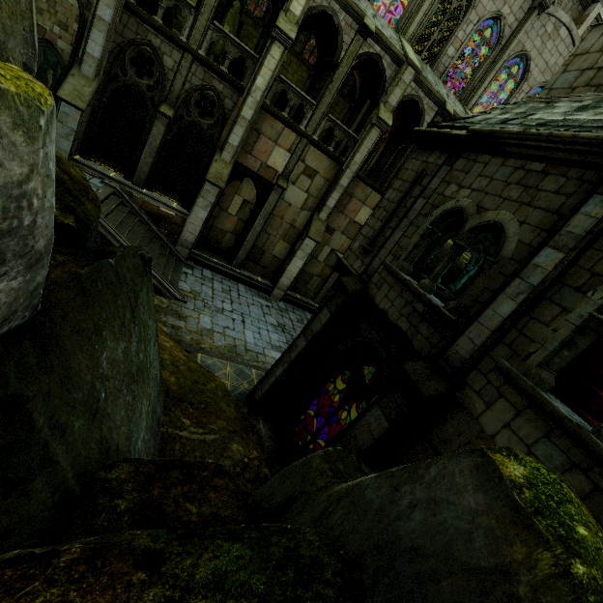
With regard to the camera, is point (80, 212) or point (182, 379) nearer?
point (80, 212)

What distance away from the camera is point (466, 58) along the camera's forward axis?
100 ft

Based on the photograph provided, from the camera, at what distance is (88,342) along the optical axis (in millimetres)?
2695

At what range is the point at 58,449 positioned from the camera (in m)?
2.20

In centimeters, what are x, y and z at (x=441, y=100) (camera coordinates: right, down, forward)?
(755, -1088, 1673)

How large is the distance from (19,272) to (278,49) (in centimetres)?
1613

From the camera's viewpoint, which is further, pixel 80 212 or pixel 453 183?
pixel 453 183

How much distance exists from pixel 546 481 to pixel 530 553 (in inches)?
20.1

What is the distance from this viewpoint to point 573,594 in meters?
1.15

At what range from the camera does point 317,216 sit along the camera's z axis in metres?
17.7

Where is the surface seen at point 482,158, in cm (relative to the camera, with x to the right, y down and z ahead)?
(387, -304, 660)

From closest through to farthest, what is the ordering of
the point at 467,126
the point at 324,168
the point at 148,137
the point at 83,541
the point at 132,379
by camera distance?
the point at 83,541
the point at 132,379
the point at 467,126
the point at 148,137
the point at 324,168

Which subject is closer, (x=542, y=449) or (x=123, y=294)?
(x=123, y=294)

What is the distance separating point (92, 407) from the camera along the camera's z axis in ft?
8.79

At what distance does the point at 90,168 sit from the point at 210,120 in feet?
19.1

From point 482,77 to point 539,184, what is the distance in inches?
775

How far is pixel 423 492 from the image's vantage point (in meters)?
1.86

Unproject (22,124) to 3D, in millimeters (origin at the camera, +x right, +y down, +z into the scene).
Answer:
(-1121, -712, 1243)

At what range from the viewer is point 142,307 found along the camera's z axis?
4.38 m

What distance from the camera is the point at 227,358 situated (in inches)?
463

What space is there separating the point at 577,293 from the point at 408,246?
366 cm

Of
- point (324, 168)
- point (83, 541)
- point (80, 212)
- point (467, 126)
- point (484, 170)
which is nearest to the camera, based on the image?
point (83, 541)

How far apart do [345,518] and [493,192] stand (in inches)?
250
